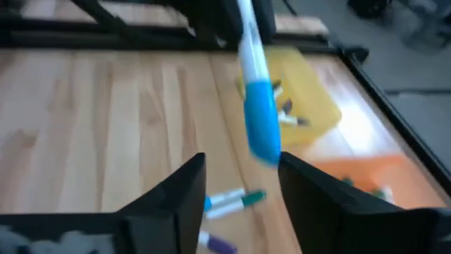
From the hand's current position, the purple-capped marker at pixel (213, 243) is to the left.
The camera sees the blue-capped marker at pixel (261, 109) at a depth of 9.8 centimetres.
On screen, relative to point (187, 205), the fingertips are higher.
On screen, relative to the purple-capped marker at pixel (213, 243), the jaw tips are higher.
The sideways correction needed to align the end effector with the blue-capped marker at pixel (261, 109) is 0.5 centimetres to the right.
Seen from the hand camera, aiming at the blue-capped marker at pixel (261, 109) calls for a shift up.
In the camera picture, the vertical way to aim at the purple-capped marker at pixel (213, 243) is down.
